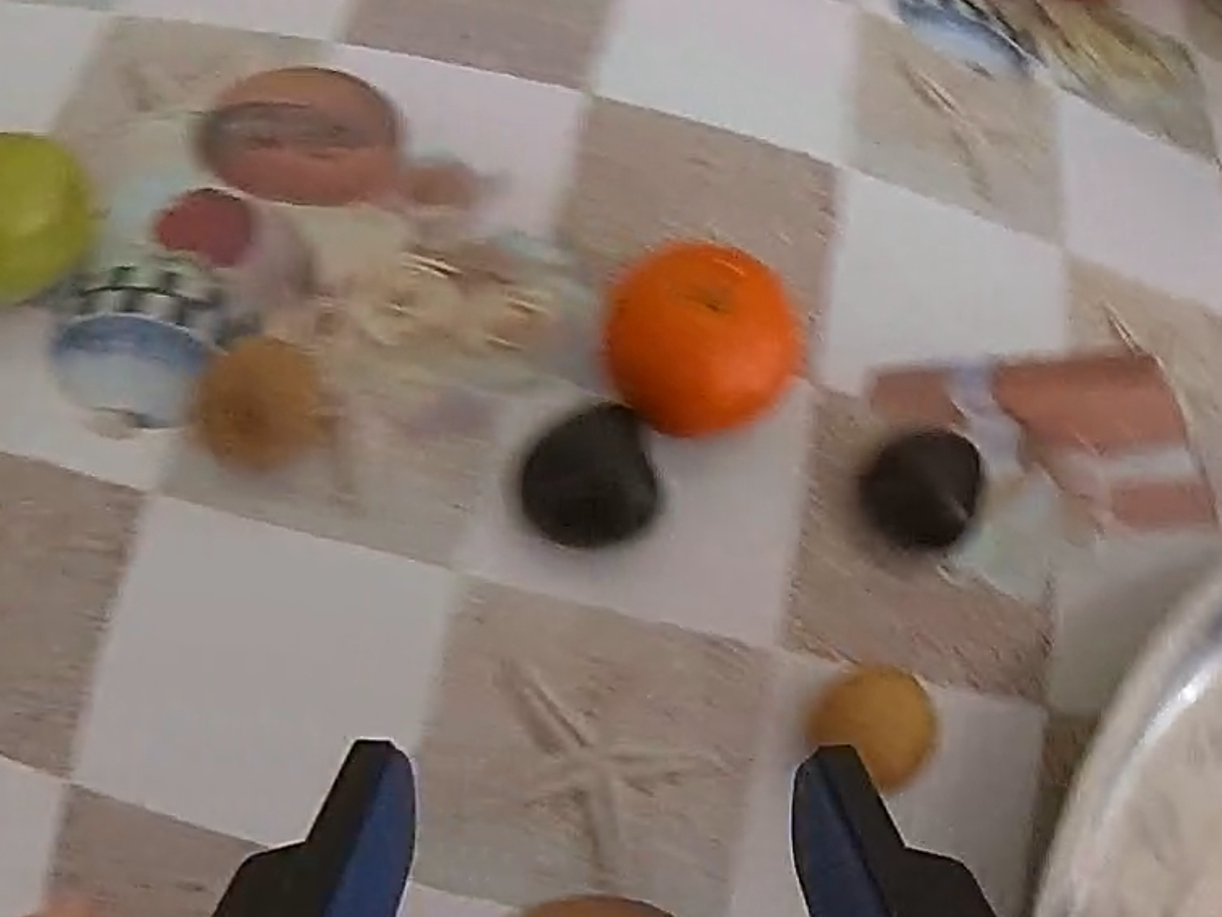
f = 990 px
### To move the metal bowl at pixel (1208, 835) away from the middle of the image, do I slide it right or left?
right

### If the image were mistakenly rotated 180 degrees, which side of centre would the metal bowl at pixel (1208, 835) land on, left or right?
left

